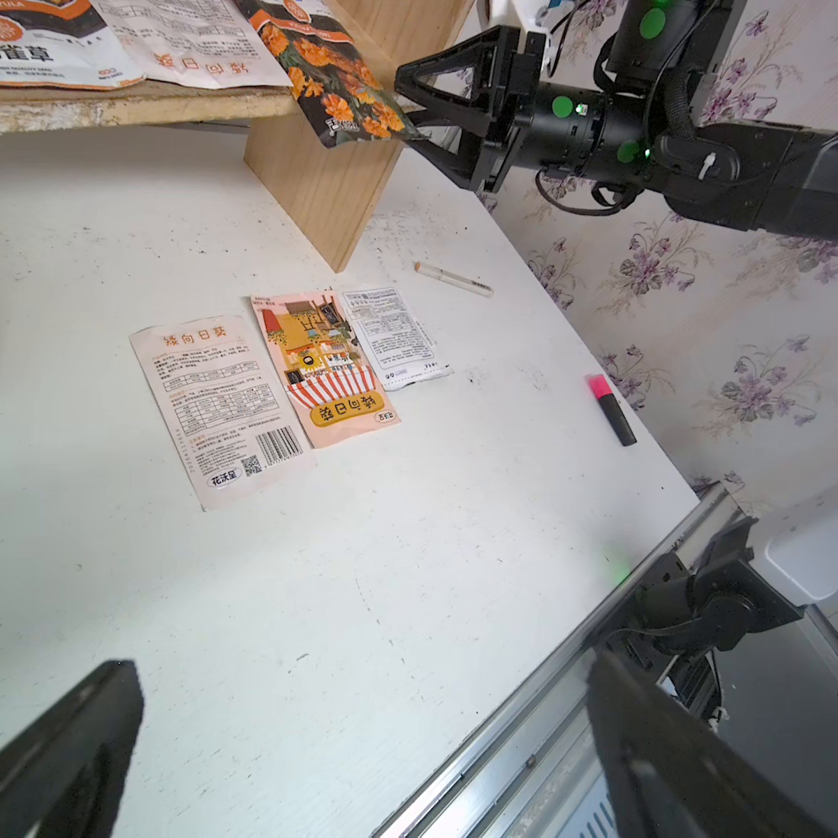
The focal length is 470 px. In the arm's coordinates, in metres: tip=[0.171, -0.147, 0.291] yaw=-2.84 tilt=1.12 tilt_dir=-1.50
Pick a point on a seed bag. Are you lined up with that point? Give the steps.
Seed bag: pixel (334, 79)
Spot straight below the gripper: (183, 730)
Gap right in the image ≈ 0.003 m
Gap up in the image ≈ 0.379 m
Image right, in the arm's axes = (cos(yaw), sin(yaw)) = (cos(-2.84), sin(-2.84)) = (-0.955, -0.297)
Image up, in the arm's axes = (-sin(yaw), cos(yaw)) = (0.297, -0.955)
Move = gap right × image right + gap up × image up = 0.003 × (-0.955, -0.297) + 0.379 × (0.297, -0.955) = (0.110, -0.363) m
Target = tip + move = (0.171, -0.147) + (0.110, -0.363) = (0.281, -0.510) m
Length of the move = √(0.110² + (-0.363)²) = 0.379 m
Lined up (within 0.02 m)? 0.379 ≥ 0.02, so no
